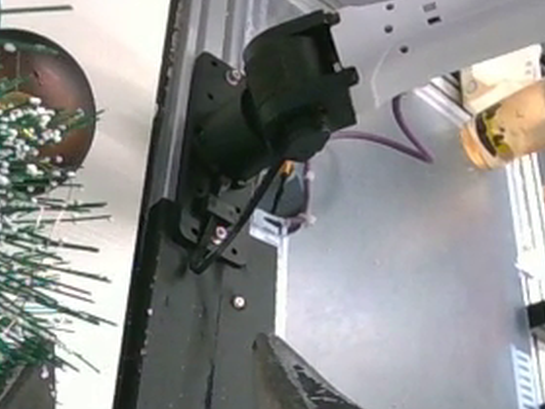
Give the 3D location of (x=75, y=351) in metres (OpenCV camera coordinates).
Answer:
(-0.128, 0.095, 0.481)

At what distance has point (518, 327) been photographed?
0.893 meters

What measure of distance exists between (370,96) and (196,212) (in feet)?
0.513

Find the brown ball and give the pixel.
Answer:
(47, 96)

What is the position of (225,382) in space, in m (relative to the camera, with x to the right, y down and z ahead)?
(-0.035, 0.131, 0.557)

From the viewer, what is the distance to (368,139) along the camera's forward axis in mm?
838

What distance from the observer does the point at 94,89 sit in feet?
1.947

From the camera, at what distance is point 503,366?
83.5cm

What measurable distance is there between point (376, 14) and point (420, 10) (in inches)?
1.16

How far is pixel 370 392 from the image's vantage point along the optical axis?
2.188ft

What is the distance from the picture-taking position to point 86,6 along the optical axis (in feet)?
2.060

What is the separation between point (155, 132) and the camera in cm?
62.7

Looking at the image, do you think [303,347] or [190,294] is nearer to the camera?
[190,294]

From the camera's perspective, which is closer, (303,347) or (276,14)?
(303,347)

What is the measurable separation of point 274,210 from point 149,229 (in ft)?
0.453

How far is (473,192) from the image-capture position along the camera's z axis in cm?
95.5

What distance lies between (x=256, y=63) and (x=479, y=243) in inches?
17.77

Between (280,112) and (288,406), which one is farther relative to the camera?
(280,112)
